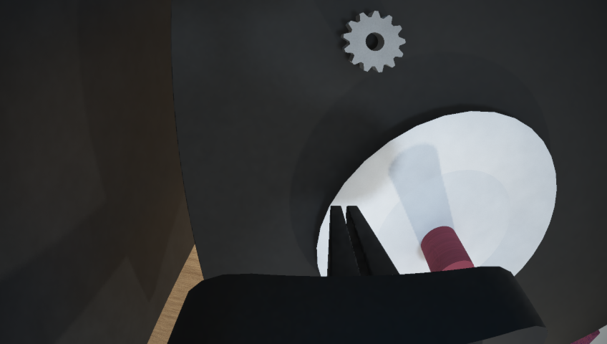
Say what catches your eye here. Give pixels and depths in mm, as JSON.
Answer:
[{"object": "plate", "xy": [455, 190], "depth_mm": 224}, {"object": "cylinder", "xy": [444, 250], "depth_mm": 216}, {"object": "gear", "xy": [384, 44], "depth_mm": 161}]

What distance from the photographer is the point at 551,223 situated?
24.4 centimetres

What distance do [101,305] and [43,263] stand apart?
17.3 centimetres

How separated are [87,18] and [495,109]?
55.0cm

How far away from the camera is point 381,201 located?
0.23 m

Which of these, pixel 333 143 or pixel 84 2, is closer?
pixel 333 143

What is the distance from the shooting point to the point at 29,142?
0.781 ft

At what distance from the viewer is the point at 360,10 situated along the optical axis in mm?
168

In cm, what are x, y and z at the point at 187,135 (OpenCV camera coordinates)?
(-9.6, -3.1, 21.6)

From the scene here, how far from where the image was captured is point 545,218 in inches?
8.73

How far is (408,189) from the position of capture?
224mm

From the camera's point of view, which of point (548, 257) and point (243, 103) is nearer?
point (243, 103)

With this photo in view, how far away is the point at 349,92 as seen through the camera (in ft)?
0.64

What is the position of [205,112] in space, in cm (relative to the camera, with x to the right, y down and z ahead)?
(-7.7, -4.7, 20.7)

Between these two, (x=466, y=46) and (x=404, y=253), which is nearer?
(x=466, y=46)

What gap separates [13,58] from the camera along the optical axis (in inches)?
7.29

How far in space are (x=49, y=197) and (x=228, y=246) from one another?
291mm

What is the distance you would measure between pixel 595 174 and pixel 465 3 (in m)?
0.28
